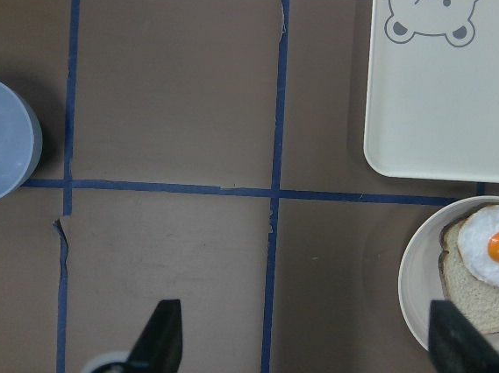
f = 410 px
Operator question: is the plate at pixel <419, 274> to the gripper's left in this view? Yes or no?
no
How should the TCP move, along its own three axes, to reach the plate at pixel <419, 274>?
right by 15.8 centimeters / down by 10.5 centimeters / forward by 30.3 centimeters
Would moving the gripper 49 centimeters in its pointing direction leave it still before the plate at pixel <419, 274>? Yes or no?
no
